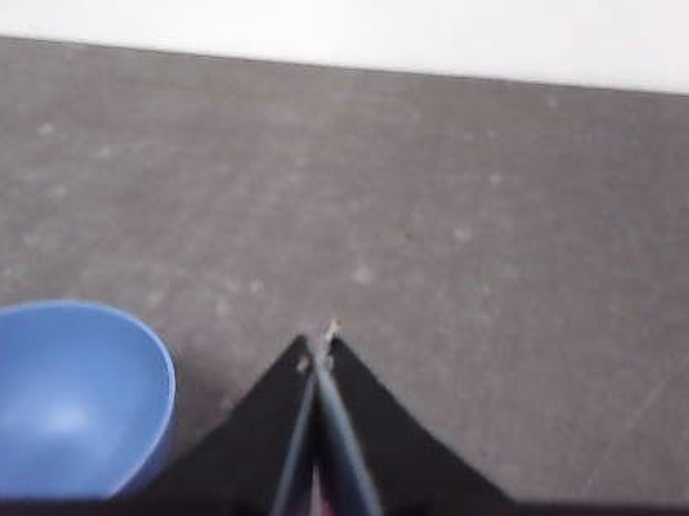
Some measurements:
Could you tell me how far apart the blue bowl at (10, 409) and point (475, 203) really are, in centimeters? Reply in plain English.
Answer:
The segment joining the blue bowl at (10, 409) and point (475, 203) has a length of 36.6 cm.
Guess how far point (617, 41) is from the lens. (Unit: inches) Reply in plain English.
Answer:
The depth of point (617, 41) is 29.1 in.
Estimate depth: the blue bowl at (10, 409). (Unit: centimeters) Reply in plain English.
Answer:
From the lens, the blue bowl at (10, 409) is about 41.5 cm away.
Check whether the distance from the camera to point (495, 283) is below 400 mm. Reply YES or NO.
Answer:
NO
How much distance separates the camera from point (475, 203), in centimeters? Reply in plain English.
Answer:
Along the camera's viewing axis, point (475, 203) is 60.4 cm out.
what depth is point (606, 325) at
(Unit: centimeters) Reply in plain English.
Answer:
Point (606, 325) sits 49.7 cm from the camera.
